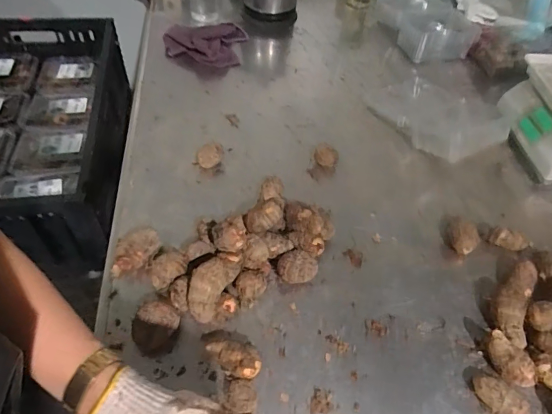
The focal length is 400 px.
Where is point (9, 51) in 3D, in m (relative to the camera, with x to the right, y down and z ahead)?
(-0.649, -0.379, 0.979)

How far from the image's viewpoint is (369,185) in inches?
29.46

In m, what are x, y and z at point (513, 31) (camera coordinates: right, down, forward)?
(0.622, -0.460, 1.053)

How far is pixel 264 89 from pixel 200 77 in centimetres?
15.2

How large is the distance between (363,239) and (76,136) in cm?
61.7

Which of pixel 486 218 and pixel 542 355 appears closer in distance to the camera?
pixel 542 355

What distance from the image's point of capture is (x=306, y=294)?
60.0 centimetres

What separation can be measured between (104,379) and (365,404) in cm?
32.7

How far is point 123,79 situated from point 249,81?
35.8cm

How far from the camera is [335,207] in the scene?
0.710 metres

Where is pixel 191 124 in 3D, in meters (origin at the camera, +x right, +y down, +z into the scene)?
(-0.172, -0.169, 0.820)

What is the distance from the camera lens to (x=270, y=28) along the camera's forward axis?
1053 mm

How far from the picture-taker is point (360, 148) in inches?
32.01

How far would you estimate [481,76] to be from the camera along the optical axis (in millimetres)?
996

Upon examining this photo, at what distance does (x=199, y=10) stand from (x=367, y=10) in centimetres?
47.6

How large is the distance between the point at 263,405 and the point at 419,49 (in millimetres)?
904

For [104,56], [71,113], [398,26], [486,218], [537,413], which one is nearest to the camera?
[537,413]

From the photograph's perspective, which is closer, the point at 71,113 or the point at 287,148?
the point at 287,148

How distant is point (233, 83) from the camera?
922 millimetres

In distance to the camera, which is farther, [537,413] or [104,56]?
[104,56]

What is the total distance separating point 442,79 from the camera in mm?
1007

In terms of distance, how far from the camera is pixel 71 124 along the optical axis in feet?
2.836

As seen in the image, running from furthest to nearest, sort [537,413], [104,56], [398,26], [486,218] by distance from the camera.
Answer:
[398,26] → [104,56] → [486,218] → [537,413]
